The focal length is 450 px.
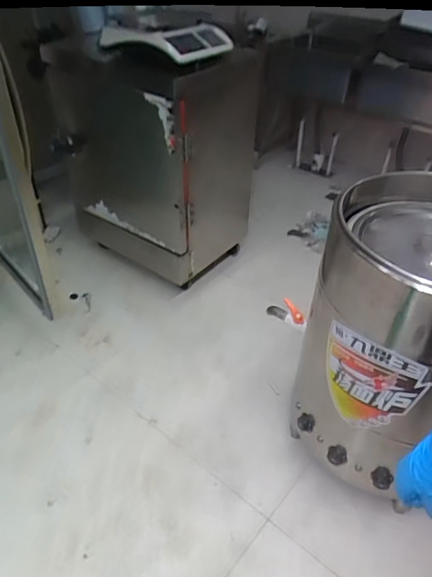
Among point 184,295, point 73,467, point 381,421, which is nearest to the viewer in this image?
point 381,421

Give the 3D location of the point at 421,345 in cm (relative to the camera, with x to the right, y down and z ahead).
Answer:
(42.5, 11.8, 93.4)

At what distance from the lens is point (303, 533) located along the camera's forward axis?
1.21m

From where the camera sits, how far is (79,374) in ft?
5.26

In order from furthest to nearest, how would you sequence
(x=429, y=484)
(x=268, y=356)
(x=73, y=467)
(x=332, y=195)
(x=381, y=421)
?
(x=332, y=195)
(x=268, y=356)
(x=73, y=467)
(x=381, y=421)
(x=429, y=484)

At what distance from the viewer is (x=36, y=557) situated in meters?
1.13

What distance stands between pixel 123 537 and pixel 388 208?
111.4 cm

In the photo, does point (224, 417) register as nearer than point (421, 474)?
No

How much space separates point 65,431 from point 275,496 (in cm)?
66.9

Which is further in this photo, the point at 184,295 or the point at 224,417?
the point at 184,295

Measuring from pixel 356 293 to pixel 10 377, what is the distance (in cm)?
122.9

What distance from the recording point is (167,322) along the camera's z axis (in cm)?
176.2

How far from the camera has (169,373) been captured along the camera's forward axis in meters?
1.68

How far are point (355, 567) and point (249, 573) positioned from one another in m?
0.27

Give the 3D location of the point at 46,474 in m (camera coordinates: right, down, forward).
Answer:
(-0.487, 0.533, 1.295)

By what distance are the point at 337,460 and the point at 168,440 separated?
517mm

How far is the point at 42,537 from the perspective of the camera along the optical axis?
3.830ft

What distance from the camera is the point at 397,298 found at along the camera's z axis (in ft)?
2.95

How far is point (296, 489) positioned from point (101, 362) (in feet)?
2.66

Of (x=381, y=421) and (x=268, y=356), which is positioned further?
(x=268, y=356)

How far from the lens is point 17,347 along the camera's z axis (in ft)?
5.47

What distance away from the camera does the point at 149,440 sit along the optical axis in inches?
54.92

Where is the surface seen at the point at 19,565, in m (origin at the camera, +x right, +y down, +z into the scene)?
(-0.485, 0.683, 1.114)
